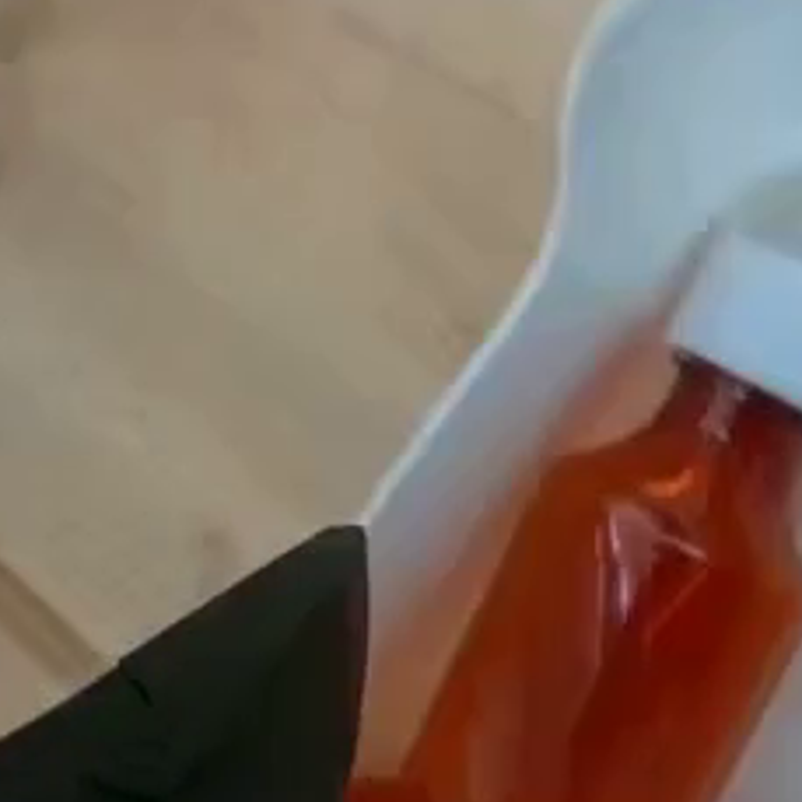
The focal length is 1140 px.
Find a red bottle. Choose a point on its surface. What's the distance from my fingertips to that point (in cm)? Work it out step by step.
Where the fingertips would meet: at (598, 567), depth ≈ 11.0 cm
Red bottle: at (607, 639), depth ≈ 15.8 cm
Forward = object depth − fingertip depth = 15.8 − 11.0 = 4.8 cm
Right of the fingertips ≈ 0.6 cm
Down from the fingertips ≈ 1.8 cm
Total distance = √(forward² + right² + down²) = √(4.8² + 0.6² + 1.8²) = 5.2 cm
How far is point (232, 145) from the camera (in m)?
0.222
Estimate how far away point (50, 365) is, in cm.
23.6
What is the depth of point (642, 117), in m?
0.131
